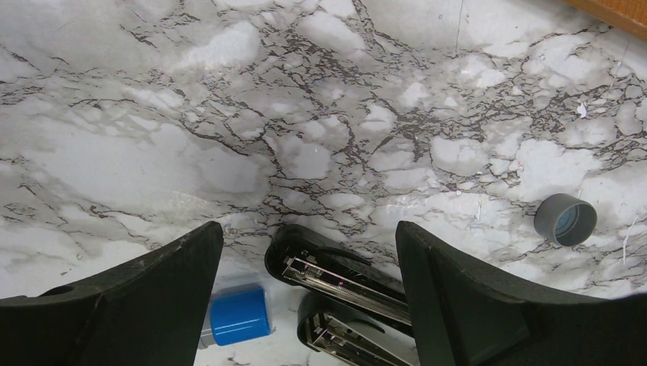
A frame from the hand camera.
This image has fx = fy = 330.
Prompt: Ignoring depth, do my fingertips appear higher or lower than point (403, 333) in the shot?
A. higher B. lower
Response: A

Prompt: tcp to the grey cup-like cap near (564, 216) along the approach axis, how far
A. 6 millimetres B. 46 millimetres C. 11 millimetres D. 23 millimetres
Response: B

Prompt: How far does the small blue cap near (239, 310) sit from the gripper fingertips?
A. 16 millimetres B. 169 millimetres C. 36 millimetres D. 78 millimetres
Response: D

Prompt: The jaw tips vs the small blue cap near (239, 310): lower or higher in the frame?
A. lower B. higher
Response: B

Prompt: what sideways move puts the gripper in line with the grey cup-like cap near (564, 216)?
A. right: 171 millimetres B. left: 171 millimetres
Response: A

